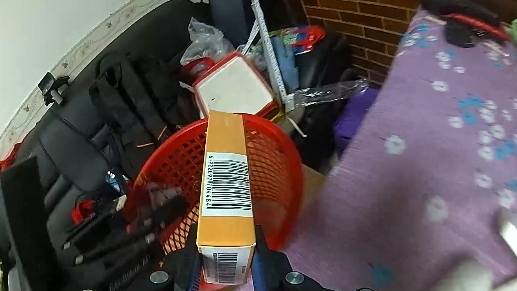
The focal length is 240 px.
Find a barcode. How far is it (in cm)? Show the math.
Position in the image: (226, 182)
Opposite edges: (204, 184), (249, 184)
Size in pixels = 249 − 204 = 45 px
Physical size ≈ 2.2 cm
Depth = focal length × physical size / size in pixels = 240 × 2.2 / 45 = 11.7 cm
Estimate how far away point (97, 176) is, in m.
0.934
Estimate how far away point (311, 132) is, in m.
0.727
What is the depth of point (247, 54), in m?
0.800
